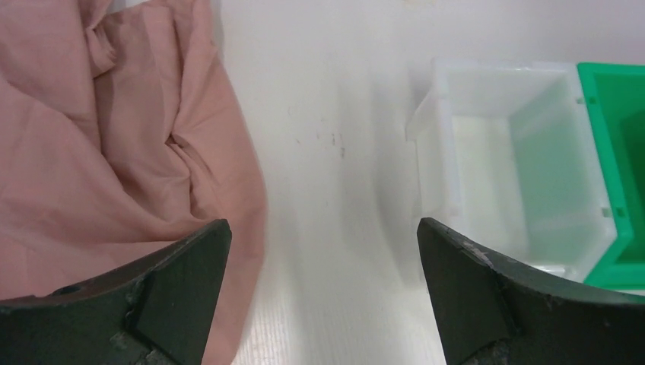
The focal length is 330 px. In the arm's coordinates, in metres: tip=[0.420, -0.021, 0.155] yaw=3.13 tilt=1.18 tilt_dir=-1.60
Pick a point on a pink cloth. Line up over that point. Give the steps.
Pink cloth: pixel (128, 163)
Going straight down, the gripper lands at: (317, 253)
Error right in the image ≈ -0.158 m
Error up in the image ≈ 0.071 m
Image right, in the arm's axes = (cos(yaw), sin(yaw)) = (cos(3.13), sin(3.13)) = (-1.000, 0.012)
Image up, in the arm's axes = (-sin(yaw), cos(yaw)) = (-0.012, -1.000)
Move = error right × image right + error up × image up = -0.158 × (-1.000, 0.012) + 0.071 × (-0.012, -1.000) = (0.157, -0.073) m
New position = tip + move = (0.420, -0.021) + (0.157, -0.073) = (0.577, -0.094) m
Distance to move = √(0.157² + (-0.073)²) = 0.173 m
Lined up already (within 0.02 m)? 0.173 ≥ 0.02, so no
